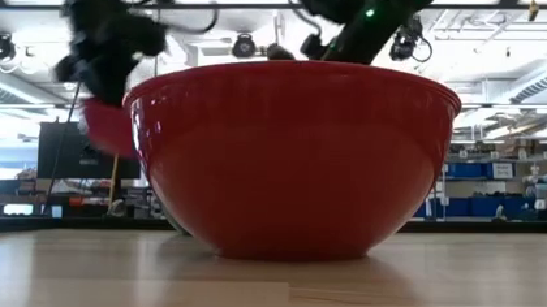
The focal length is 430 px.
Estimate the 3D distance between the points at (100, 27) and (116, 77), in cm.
7.8
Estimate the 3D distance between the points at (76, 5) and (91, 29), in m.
0.031
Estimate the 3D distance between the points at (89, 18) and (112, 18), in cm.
7.3
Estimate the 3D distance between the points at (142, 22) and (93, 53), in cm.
9.5
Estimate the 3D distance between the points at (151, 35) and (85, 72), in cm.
10.8
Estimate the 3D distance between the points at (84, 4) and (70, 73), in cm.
12.0
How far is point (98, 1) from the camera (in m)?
0.473
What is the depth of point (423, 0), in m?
0.526
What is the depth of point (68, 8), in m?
0.476
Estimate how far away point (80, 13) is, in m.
0.469
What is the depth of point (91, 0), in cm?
47.0
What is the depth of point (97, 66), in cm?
46.9
